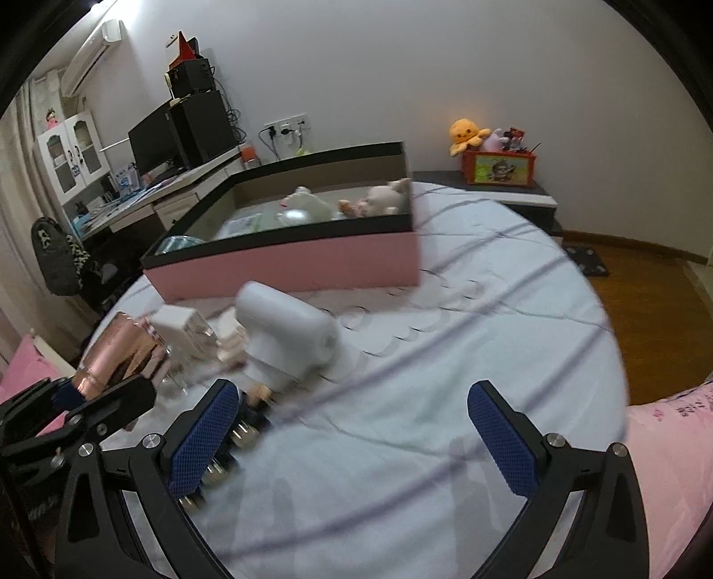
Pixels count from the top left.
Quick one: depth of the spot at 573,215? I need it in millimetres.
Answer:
1127 millimetres
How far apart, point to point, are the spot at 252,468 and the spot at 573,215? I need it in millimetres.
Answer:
1773 millimetres
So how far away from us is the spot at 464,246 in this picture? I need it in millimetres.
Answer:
216 millimetres
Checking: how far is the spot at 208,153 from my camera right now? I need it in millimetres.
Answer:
1025 millimetres
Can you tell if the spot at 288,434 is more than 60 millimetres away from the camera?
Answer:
Yes
